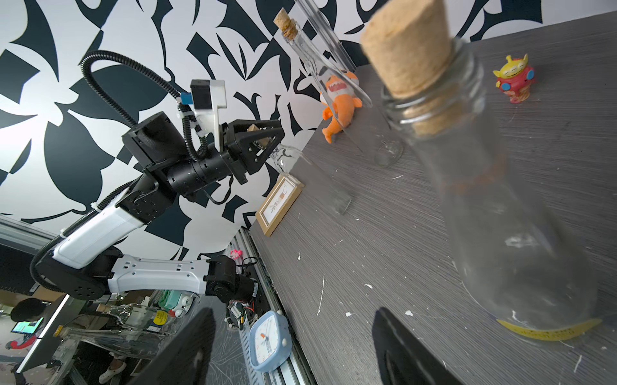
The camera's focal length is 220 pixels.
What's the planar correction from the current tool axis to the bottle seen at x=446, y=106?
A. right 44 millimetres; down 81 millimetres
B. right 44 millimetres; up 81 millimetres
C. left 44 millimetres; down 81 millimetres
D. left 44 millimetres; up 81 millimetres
B. right 44 millimetres; up 81 millimetres
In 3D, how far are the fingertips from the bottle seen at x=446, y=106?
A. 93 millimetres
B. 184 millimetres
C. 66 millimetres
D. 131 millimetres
A. 93 millimetres
